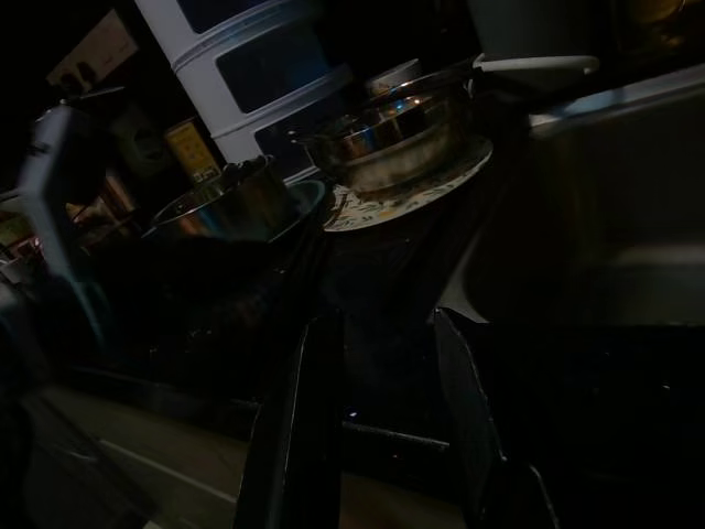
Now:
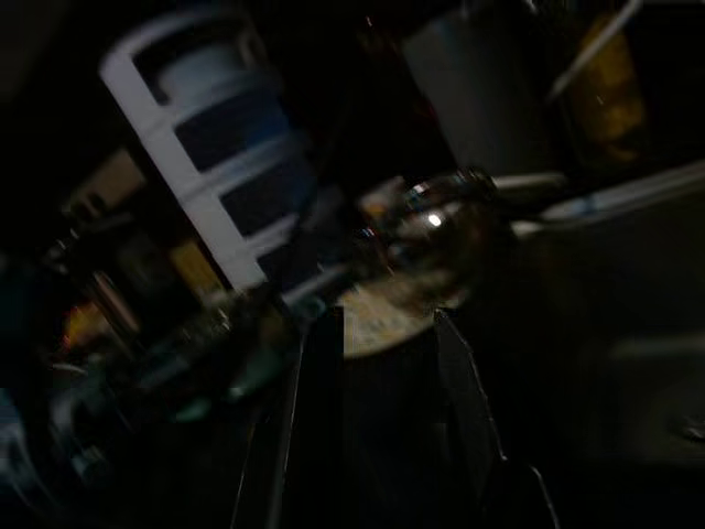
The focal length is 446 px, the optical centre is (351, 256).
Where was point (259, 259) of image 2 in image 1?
[257, 135]
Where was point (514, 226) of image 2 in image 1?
[534, 120]
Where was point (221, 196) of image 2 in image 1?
[220, 62]
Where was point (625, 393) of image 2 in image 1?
[619, 298]
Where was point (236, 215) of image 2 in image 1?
[234, 86]
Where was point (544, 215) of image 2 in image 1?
[569, 109]
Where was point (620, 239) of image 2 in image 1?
[646, 138]
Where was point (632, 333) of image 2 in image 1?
[638, 240]
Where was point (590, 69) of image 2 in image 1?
out of view
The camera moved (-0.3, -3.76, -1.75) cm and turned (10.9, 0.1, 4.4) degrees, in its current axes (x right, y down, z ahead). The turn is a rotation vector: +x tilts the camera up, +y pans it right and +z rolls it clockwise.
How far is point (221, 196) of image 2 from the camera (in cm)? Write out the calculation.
Match in image 1: (220, 62)
Lens distortion: small
Corrected for the turn = (220, 62) rotated by (-10.9, -0.1, -4.4) degrees = (216, 166)
Disparity in y = 166 − 196 = -30 px
Pixels from centre = 166 − 256 = -90 px
Depth = (focal length × move down − pixels from centre × move ahead) / disparity = (446 × (-3.76) − (-90) × (-1.75)) / (-30) = (-1676.96 − 157.5) / (-30) = -1834.46 / (-30) = 61.1 cm
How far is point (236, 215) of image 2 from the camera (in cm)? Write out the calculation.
Match in image 1: (234, 86)
Lens distortion: small
Corrected for the turn = (234, 86) rotated by (-10.9, -0.1, -4.4) degrees = (230, 186)
Disparity in y = 186 − 215 = -29 px
Pixels from centre = 186 − 256 = -70 px
Depth = (focal length × move down − pixels from centre × move ahead) / disparity = (446 × (-3.76) − (-70) × (-1.75)) / (-29) = (-1676.96 − 122.5) / (-29) = -1799.46 / (-29) = 62.1 cm
